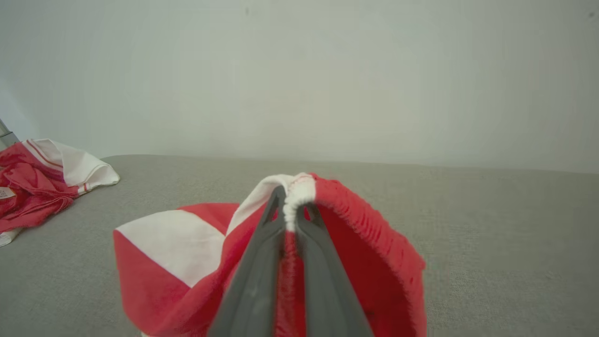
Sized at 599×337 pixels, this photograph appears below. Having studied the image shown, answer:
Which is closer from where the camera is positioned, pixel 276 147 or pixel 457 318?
pixel 457 318

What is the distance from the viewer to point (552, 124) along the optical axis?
385 mm

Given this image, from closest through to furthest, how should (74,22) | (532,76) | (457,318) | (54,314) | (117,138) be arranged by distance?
(457,318) → (54,314) → (532,76) → (74,22) → (117,138)

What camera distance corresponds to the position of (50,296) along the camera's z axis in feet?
0.71

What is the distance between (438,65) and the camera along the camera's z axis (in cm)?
39.0

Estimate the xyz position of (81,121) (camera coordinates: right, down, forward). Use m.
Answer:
(-0.694, -0.146, 0.714)

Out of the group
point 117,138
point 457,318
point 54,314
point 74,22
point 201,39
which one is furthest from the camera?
point 117,138

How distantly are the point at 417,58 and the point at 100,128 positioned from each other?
0.89m

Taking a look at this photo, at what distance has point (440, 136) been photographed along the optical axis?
1.481ft

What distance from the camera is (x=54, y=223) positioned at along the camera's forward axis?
313mm

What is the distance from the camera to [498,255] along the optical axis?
0.673 ft

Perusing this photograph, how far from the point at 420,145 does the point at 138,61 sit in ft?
2.23

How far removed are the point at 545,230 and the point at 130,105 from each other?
2.800ft

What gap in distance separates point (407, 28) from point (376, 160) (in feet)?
0.84

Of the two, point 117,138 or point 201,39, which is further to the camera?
point 117,138

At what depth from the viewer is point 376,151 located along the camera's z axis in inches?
19.85

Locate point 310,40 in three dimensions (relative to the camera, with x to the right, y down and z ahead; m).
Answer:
(0.023, -0.235, 0.424)

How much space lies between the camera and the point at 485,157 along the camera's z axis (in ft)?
1.47

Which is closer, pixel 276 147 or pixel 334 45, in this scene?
pixel 334 45

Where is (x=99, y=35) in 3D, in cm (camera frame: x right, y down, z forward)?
(-48.3, -32.2, 53.8)

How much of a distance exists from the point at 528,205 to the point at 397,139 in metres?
0.25

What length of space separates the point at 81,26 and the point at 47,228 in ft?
1.73

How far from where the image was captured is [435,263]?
0.20 metres
